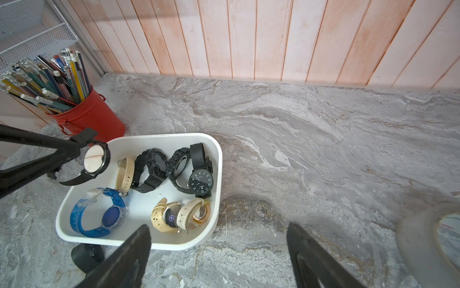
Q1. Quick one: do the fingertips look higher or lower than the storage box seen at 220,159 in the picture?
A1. lower

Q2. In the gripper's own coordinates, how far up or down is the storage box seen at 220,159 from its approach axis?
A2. down by 4.5 cm

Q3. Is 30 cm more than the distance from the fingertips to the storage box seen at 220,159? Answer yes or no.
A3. yes

